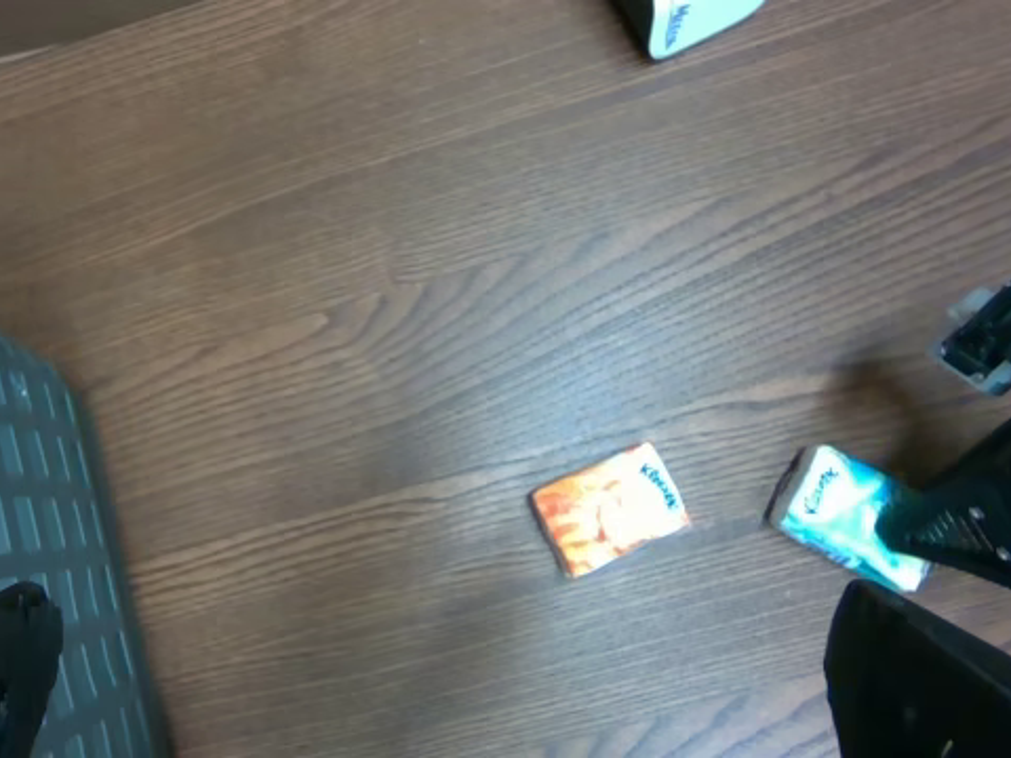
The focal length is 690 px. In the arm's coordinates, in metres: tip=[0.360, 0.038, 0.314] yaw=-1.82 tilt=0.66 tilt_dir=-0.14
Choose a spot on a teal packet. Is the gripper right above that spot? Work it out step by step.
Teal packet: pixel (833, 493)
Going straight down, the gripper lands at: (465, 542)
Gap right in the picture ≈ 0.199 m
Gap up in the picture ≈ 0.027 m
Picture right, in the arm's axes = (cos(yaw), sin(yaw)) = (cos(-1.82), sin(-1.82)) = (-0.247, -0.969)
Picture up, in the arm's axes = (-sin(yaw), cos(yaw)) = (0.969, -0.247)
Move = gap right × picture right + gap up × picture up = 0.199 × (-0.247, -0.969) + 0.027 × (0.969, -0.247) = (-0.023, -0.200) m
Goal = tip + move = (0.360, 0.038) + (-0.023, -0.200) = (0.337, -0.162) m
Length of the move = √((-0.023)² + (-0.200)²) = 0.201 m
Lined up (within 0.02 m)? 0.201 ≥ 0.02, so no
